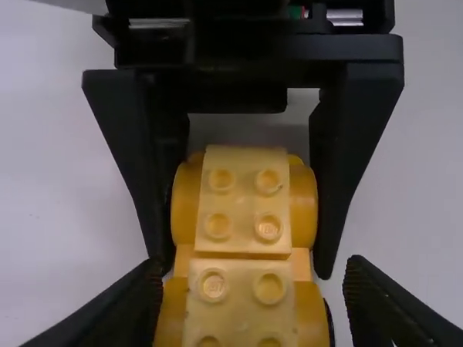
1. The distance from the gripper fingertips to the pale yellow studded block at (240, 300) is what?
Approximately 10 millimeters
